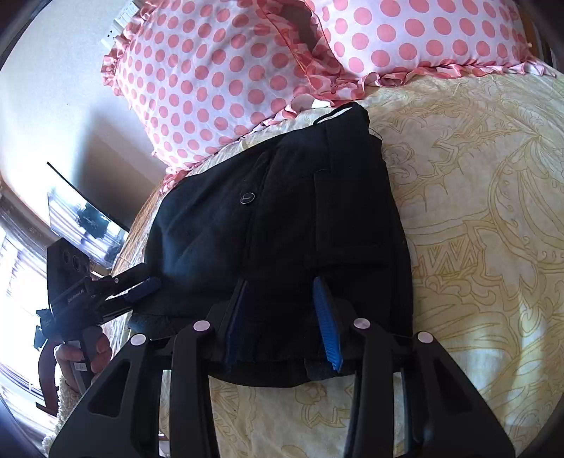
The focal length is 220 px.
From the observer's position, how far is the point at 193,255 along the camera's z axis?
7.80 inches

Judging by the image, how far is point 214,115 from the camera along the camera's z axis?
1.157 feet

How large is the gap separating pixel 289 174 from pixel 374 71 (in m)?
0.233

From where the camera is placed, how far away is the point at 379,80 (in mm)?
231

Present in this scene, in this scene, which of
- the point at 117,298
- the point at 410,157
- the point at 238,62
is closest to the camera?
the point at 410,157

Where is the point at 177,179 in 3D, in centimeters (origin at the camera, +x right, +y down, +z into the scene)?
(-26.3, -12.2, 49.9)

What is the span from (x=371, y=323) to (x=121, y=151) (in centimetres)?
91.0

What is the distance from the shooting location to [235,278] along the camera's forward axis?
0.152 metres

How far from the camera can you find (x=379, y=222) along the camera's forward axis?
0.118m

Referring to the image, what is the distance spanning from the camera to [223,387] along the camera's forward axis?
0.430 ft

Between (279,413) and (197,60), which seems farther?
(197,60)

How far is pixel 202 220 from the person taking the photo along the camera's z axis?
0.732 feet

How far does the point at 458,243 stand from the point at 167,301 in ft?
0.829

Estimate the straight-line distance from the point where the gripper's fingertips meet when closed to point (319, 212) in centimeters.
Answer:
5.3

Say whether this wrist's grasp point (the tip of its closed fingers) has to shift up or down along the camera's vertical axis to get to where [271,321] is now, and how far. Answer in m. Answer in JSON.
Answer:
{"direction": "down", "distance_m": 0.022}

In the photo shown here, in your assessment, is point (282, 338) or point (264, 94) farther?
point (264, 94)

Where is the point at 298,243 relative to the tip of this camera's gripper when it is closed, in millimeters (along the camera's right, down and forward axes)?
(11, -26, 12)

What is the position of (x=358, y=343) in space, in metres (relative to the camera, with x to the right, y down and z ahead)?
(0.028, 0.041, 0.066)

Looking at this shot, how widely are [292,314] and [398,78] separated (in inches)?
12.59

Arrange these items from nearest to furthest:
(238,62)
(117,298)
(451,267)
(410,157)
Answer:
(451,267) → (410,157) → (117,298) → (238,62)

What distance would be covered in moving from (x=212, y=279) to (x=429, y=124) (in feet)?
0.810

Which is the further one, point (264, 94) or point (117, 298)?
point (264, 94)

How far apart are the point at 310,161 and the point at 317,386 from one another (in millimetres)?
162

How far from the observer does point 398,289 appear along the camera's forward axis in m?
0.101

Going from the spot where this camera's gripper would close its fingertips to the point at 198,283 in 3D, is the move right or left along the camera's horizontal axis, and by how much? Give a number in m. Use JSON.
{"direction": "left", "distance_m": 0.073}

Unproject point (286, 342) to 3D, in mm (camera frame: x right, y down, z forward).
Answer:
(4, 68, 116)

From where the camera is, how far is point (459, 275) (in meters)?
0.090
